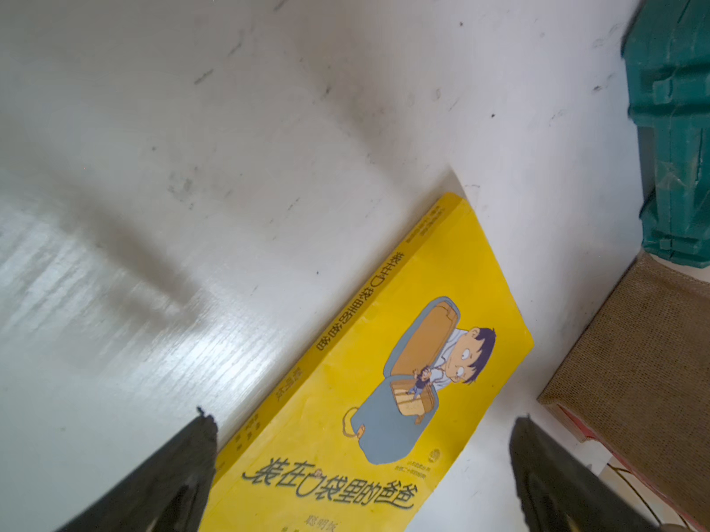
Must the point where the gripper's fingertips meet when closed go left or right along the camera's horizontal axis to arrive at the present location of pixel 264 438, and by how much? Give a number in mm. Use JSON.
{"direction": "left", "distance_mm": 44}

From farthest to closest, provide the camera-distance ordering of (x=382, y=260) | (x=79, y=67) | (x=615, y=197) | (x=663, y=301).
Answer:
(x=663, y=301) > (x=615, y=197) > (x=382, y=260) > (x=79, y=67)

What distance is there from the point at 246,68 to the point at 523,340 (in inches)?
8.73

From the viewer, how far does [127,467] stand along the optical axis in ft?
0.403

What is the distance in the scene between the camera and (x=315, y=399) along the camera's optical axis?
0.141 meters

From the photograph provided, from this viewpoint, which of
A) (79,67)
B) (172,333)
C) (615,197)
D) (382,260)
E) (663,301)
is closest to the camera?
(79,67)

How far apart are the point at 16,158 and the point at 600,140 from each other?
29.2cm

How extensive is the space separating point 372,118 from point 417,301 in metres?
0.082

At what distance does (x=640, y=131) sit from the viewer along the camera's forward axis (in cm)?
22.2

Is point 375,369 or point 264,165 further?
point 375,369

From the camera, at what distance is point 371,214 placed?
0.441 ft

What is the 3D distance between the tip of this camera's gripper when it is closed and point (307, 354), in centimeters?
5.5

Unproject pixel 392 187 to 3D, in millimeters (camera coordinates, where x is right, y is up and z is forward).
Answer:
(17, 34, 134)

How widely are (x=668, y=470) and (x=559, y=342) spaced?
0.407 feet

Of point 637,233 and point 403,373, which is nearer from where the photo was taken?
point 403,373

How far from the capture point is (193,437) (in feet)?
0.276

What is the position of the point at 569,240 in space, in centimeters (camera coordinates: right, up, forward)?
(16.9, 1.9, 22.8)

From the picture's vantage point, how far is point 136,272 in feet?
0.331

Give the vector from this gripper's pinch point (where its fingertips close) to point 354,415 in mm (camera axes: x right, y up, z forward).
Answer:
(-3, -23, 60)

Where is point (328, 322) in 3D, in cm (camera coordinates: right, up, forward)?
(-1.3, -2.6, 14.5)

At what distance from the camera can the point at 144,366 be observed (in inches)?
4.43

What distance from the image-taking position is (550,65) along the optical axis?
15.5 cm

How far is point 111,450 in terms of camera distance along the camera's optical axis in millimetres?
117

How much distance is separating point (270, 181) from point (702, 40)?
235 mm

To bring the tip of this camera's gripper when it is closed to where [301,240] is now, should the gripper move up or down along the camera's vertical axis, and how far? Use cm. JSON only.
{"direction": "up", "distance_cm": 6.0}

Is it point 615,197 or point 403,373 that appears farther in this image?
point 615,197

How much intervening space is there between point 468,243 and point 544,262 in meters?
0.108
